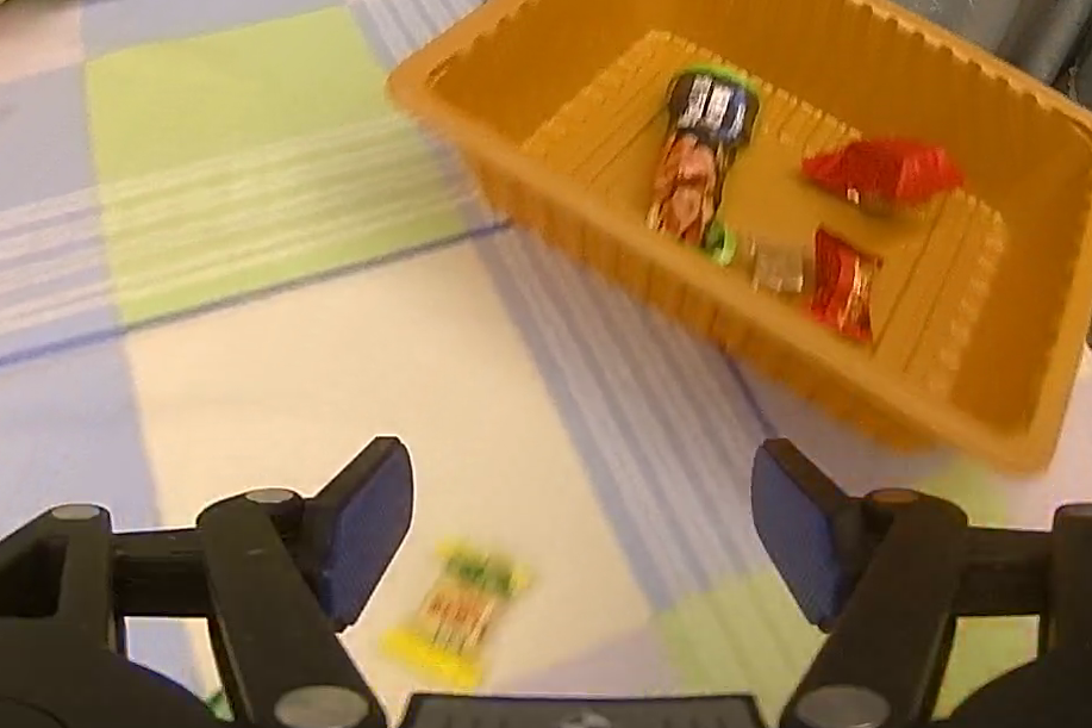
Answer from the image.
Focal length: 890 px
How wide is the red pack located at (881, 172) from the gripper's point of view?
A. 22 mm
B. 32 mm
B.
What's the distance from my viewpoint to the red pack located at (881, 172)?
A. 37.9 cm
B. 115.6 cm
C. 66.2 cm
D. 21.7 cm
A.
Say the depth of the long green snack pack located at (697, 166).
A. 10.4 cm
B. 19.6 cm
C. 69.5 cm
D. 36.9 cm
D.
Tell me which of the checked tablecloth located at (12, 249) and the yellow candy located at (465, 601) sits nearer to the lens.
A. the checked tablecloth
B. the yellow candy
B.
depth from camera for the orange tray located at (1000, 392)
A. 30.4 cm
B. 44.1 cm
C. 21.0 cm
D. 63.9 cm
A.
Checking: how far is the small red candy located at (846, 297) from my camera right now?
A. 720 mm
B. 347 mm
B.
